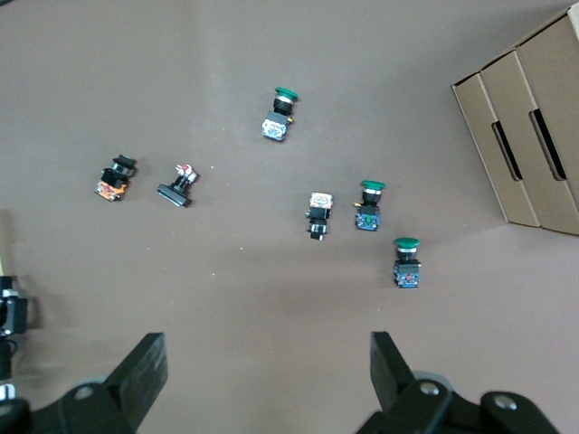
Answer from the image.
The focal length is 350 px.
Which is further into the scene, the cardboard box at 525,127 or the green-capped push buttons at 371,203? The green-capped push buttons.
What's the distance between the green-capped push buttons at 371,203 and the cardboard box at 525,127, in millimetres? 225 millimetres.
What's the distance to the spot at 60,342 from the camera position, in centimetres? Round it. 64 centimetres.
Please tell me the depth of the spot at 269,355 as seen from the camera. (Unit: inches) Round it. 24 inches.
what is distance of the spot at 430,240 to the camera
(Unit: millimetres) 573 millimetres.
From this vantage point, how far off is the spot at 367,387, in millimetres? 608 millimetres.
